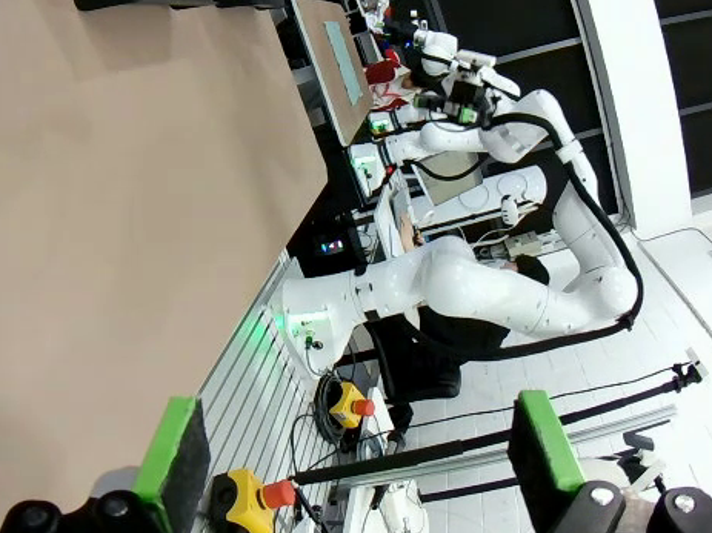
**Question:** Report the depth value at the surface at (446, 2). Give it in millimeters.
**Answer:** Judging by eye, the surface at (446, 2) is 3828 mm from the camera.

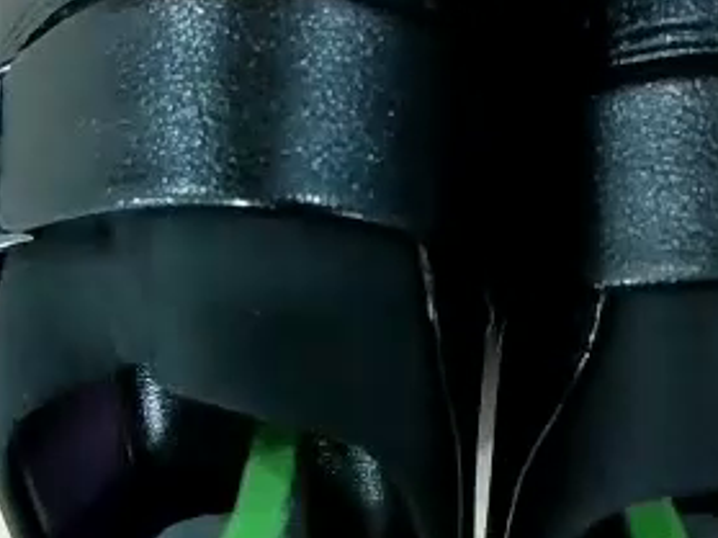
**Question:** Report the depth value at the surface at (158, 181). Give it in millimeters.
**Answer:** Judging by eye, the surface at (158, 181) is 96 mm from the camera.

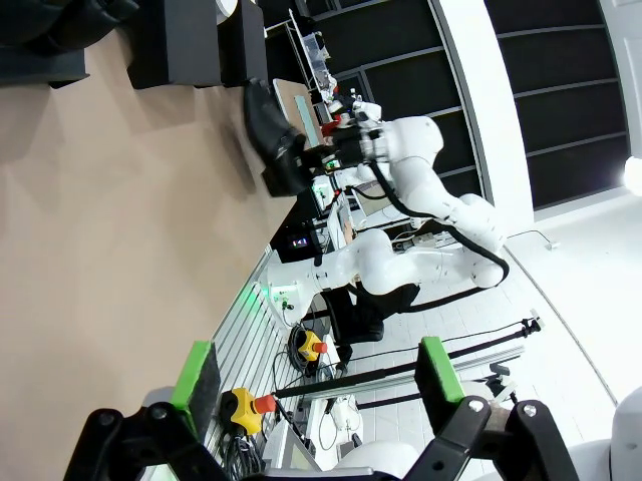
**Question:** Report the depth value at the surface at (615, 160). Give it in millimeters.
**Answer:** Judging by eye, the surface at (615, 160) is 3250 mm from the camera.

